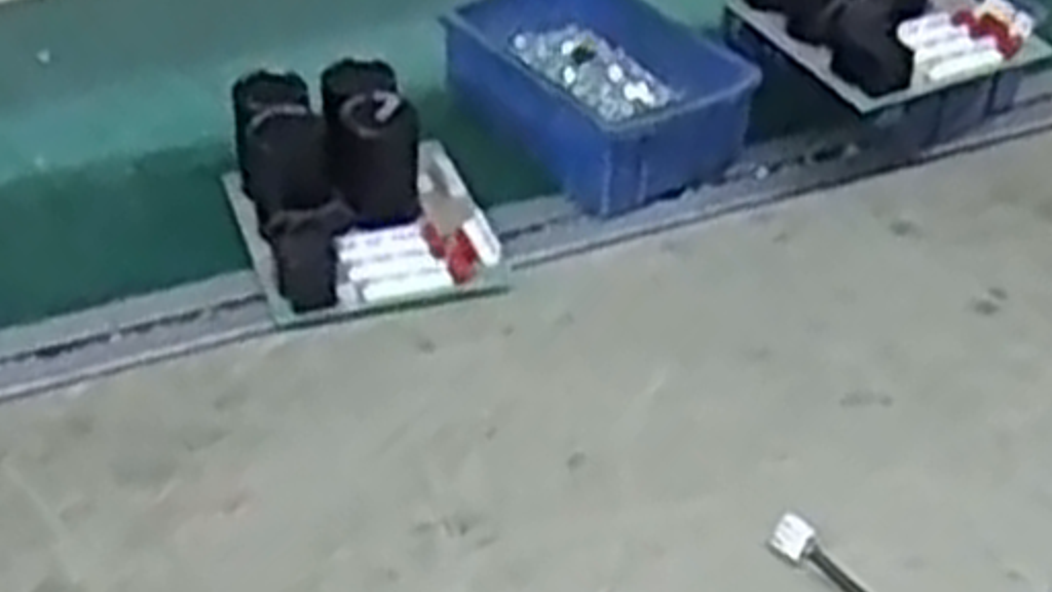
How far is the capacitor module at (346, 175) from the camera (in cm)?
74.5
